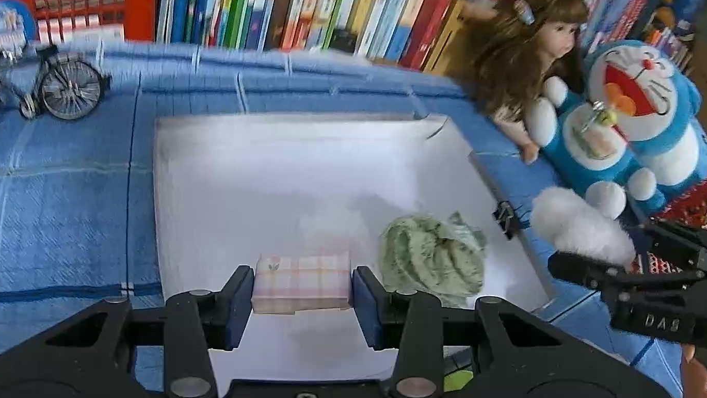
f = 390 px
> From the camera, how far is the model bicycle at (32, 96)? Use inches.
Approx. 11.6 inches.
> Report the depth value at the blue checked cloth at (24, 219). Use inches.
Approx. 9.2 inches.
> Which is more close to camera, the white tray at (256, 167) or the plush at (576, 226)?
The plush.
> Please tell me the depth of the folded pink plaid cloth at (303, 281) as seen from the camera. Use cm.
Approx. 13.2 centimeters.
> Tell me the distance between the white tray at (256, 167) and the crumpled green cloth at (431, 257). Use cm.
Approx. 15.8 centimeters.
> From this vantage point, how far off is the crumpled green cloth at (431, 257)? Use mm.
Approx. 258 millimeters.
